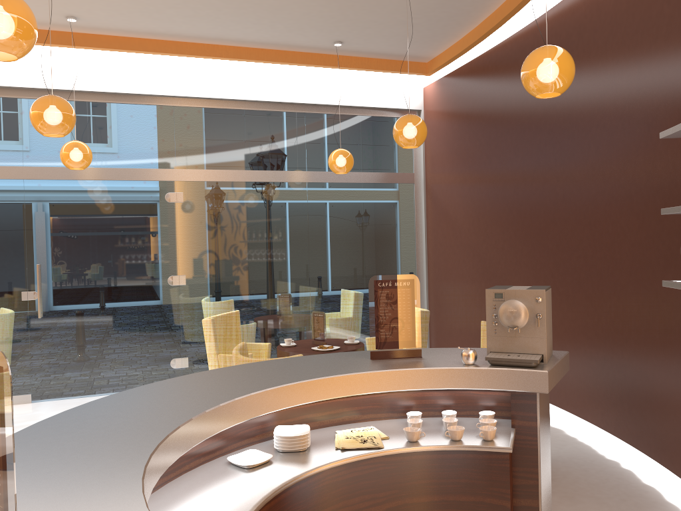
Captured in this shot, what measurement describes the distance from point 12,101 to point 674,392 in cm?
690

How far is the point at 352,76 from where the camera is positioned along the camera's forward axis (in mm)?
7712

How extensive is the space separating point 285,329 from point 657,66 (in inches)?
201

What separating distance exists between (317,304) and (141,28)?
3822 mm

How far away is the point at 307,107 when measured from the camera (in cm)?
763

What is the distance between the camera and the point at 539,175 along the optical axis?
5.72 metres

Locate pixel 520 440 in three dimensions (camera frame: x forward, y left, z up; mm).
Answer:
(2659, -811, -832)

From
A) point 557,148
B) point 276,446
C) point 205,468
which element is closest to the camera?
point 205,468

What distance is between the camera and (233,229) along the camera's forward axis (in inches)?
289

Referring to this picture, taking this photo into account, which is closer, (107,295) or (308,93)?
(107,295)

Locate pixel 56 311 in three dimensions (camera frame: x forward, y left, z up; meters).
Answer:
(6.68, 3.22, -0.64)

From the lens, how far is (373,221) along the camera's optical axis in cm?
796

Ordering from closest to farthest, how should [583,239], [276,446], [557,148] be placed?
[276,446]
[583,239]
[557,148]

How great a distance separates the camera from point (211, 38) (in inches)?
257

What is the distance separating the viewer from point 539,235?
5.74 meters

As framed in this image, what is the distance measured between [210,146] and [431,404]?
17.2 ft

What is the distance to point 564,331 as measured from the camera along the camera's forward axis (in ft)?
17.7

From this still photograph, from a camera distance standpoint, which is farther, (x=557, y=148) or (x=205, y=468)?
(x=557, y=148)

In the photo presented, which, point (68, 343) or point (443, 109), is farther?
point (443, 109)

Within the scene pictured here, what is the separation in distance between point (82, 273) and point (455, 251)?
4.47 metres

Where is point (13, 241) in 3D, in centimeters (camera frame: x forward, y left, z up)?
(653, 362, 16)

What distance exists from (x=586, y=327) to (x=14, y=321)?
591 centimetres

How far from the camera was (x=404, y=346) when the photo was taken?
2930 millimetres
